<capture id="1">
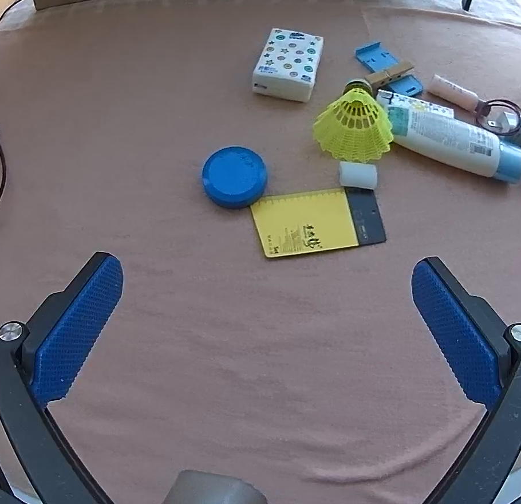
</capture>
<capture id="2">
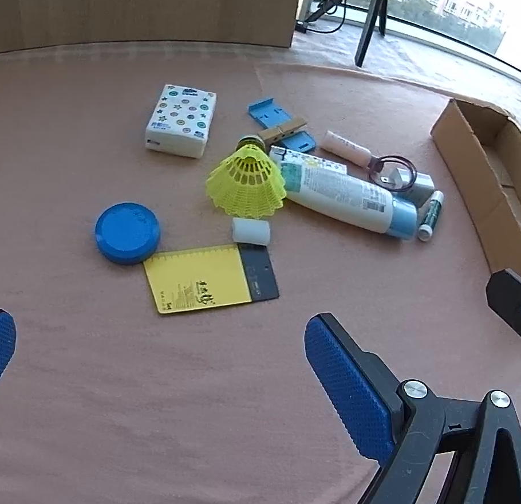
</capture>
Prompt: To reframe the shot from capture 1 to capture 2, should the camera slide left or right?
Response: Right

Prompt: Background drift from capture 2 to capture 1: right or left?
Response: Right

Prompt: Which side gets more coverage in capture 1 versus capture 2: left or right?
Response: Left

